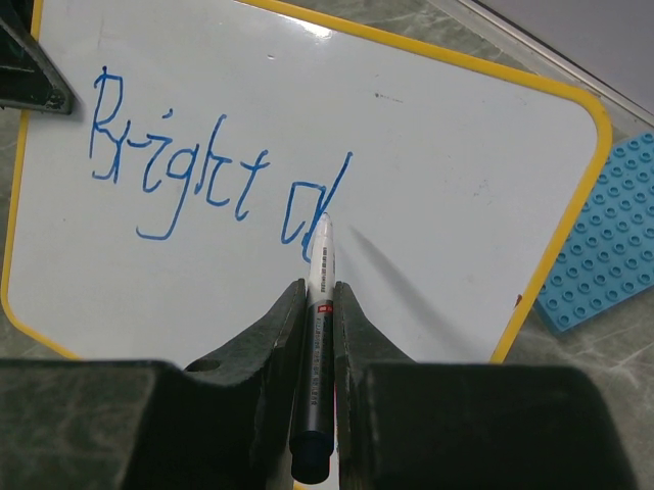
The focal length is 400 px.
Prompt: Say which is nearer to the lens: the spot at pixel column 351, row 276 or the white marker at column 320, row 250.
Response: The white marker at column 320, row 250

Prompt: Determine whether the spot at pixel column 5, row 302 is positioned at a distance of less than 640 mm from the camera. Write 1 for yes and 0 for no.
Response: 1

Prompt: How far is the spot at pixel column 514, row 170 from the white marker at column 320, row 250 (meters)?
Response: Approximately 0.11 m

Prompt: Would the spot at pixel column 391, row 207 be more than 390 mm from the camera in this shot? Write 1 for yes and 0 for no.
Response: 0

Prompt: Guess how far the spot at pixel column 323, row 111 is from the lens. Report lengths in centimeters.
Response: Approximately 23 cm

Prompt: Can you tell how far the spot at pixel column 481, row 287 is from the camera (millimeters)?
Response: Approximately 220 mm

